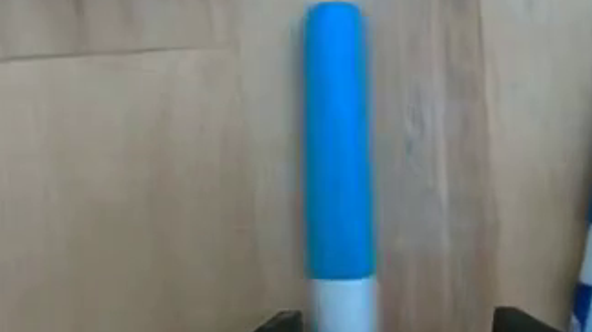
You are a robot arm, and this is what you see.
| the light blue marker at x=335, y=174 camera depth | 96 mm |
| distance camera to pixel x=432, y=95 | 107 mm |
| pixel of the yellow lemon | no yellow lemon visible |
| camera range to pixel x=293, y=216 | 103 mm |
